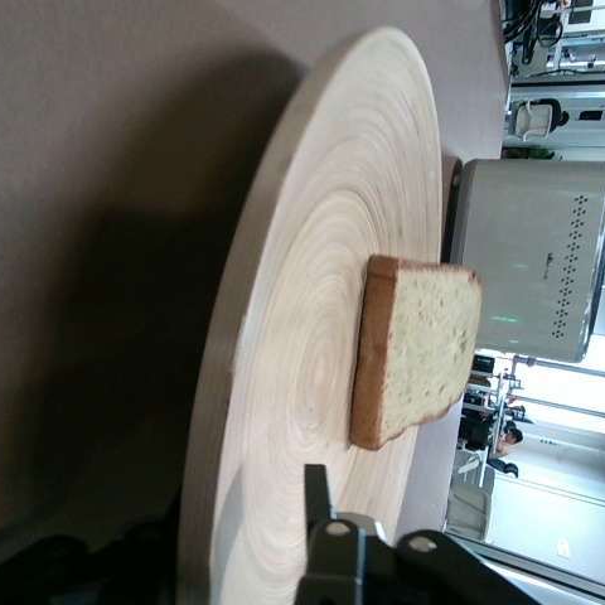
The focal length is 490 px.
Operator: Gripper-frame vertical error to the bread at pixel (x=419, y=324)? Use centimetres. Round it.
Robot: 4 centimetres up
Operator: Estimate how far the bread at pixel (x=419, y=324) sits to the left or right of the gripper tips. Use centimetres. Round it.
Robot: 9 centimetres to the right
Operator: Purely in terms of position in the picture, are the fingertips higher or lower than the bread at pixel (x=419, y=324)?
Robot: lower
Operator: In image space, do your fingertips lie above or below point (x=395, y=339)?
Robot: below
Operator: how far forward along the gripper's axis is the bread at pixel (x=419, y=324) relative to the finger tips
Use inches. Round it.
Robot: 6 inches
